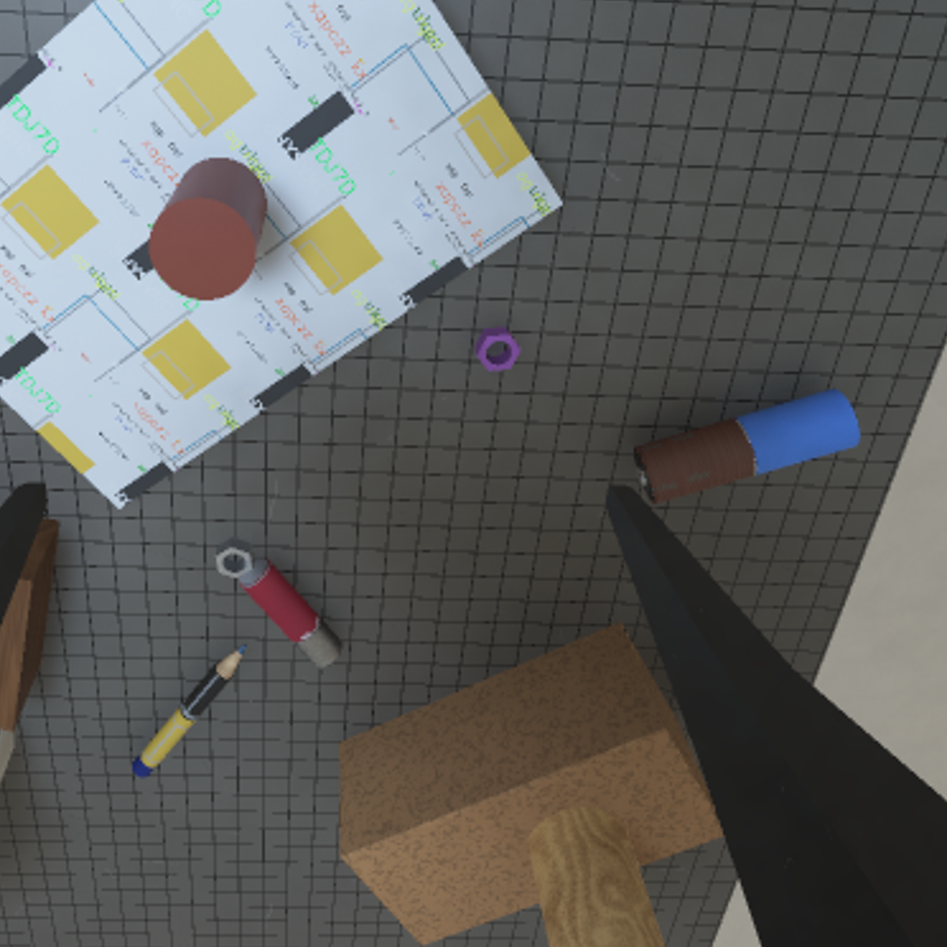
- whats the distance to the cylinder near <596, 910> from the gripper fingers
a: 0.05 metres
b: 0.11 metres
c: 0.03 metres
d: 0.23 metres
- d
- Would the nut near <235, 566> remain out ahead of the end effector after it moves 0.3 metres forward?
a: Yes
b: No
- b
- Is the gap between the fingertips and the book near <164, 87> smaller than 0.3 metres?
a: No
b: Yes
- b
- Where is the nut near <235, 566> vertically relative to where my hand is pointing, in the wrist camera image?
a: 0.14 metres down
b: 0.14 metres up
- a
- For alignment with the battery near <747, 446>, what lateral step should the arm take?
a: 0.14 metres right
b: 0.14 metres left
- a
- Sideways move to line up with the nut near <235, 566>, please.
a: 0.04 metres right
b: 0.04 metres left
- b
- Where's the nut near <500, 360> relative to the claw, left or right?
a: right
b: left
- a
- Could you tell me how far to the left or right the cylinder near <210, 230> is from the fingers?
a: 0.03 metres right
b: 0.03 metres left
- b
